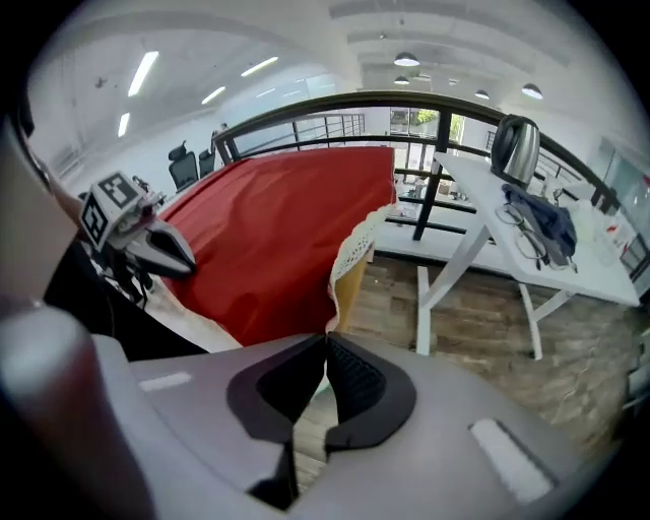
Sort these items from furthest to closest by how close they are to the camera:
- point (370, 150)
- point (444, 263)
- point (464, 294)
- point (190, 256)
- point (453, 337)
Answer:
point (444, 263) > point (464, 294) > point (453, 337) > point (370, 150) > point (190, 256)

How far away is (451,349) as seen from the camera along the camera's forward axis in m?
0.625

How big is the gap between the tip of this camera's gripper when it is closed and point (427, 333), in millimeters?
847

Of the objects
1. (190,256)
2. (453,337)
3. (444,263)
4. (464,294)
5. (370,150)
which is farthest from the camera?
(444,263)

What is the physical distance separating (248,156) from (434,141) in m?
1.236

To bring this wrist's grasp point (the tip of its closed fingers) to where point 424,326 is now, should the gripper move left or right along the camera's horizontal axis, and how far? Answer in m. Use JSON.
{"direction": "right", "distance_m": 0.518}

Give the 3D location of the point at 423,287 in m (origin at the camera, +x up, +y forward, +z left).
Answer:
(-0.187, 0.841, -0.584)

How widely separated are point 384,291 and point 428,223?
562 mm

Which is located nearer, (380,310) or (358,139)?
(358,139)

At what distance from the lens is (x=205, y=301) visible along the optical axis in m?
0.165

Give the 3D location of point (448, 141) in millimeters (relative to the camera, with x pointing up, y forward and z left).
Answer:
(574, 529, -598)

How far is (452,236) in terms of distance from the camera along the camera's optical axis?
104.4 centimetres

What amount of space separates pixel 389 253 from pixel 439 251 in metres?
0.378

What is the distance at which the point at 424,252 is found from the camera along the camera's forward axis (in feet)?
3.298

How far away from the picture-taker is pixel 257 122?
2.394 feet

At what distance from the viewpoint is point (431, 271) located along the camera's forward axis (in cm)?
95.4

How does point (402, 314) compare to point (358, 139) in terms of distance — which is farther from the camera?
point (402, 314)

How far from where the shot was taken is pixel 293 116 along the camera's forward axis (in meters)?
0.677

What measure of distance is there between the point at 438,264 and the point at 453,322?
42.4 cm

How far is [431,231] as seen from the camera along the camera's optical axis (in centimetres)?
111.8

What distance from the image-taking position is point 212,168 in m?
2.324

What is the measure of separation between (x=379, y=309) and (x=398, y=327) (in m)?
0.158

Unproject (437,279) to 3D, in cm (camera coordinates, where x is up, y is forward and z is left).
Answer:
(-10.3, 61.5, -50.5)

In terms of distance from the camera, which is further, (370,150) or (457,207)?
(457,207)

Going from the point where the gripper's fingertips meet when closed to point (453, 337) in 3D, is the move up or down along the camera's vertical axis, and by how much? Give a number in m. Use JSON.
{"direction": "down", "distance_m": 0.401}

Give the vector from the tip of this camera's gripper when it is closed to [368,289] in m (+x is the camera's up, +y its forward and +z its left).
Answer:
(-0.164, 0.883, -0.277)

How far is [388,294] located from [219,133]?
1697 mm
